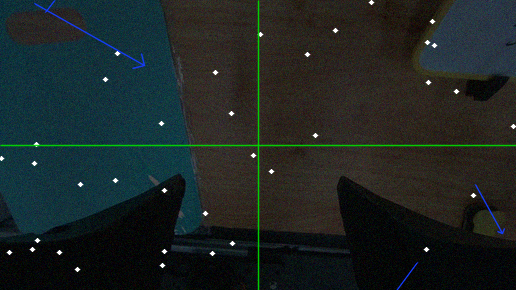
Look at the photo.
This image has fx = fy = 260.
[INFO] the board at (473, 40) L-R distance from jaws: Right: 7.1 inches
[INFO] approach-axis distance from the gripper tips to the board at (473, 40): 5.2 inches
